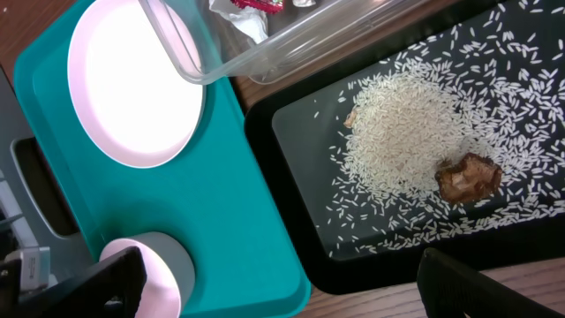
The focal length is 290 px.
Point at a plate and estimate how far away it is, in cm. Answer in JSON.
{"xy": [138, 104], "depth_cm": 33.1}
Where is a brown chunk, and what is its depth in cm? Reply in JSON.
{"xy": [468, 180], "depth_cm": 21.9}
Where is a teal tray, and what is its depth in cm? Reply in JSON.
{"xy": [199, 199], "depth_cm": 33.6}
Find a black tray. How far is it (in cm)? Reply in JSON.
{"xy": [531, 241], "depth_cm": 23.1}
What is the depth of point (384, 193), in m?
0.26
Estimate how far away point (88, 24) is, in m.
0.32
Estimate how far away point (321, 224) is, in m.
0.29
